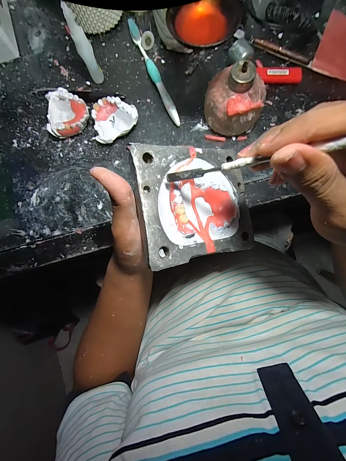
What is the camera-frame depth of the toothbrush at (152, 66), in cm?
30.1
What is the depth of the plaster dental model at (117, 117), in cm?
28.2
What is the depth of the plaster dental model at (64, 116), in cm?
28.6
